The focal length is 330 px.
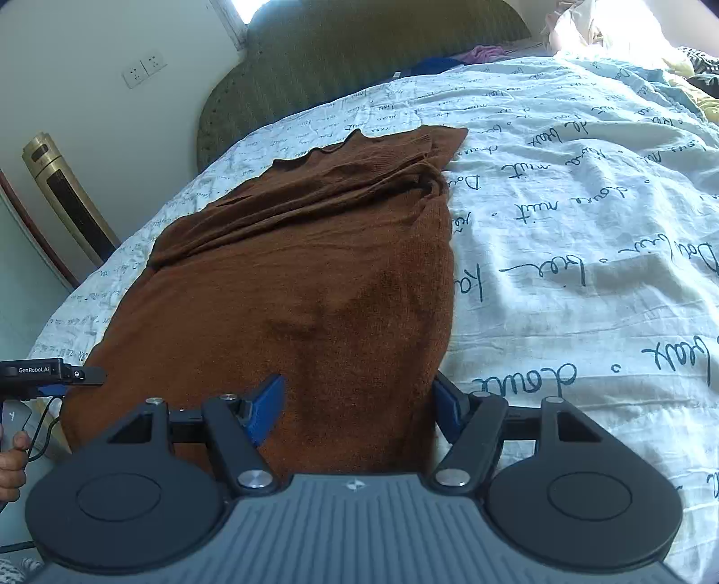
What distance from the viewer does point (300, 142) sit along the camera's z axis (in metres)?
0.624

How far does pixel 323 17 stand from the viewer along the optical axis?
105.1 cm

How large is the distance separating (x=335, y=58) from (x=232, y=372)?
144.7cm

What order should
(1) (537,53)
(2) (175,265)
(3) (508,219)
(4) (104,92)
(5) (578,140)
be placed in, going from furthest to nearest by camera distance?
(1) (537,53), (4) (104,92), (2) (175,265), (5) (578,140), (3) (508,219)

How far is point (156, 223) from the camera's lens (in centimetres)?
60.8

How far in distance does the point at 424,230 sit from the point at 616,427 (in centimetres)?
16.9

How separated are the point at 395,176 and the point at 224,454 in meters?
0.273

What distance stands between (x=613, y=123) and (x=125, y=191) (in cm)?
148.1

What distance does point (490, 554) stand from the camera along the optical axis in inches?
1.43

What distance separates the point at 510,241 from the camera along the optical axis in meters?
0.192

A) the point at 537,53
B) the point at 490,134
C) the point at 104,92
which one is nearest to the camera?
the point at 490,134

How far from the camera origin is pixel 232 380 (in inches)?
7.61

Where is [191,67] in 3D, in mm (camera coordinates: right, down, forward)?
(-643, -916, 983)

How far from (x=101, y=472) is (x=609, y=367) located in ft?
0.570

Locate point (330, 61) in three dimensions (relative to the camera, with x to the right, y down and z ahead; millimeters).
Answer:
(-101, -1007, 1167)

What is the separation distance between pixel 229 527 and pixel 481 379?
4.98 inches

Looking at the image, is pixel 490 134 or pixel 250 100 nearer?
pixel 490 134

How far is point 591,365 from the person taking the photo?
11.8cm

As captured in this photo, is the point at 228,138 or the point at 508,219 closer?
the point at 508,219

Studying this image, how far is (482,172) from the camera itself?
27.1 cm

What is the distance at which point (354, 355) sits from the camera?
0.177 m

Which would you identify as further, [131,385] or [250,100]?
[250,100]

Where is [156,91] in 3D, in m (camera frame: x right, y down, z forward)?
(-0.772, -0.811, 0.964)
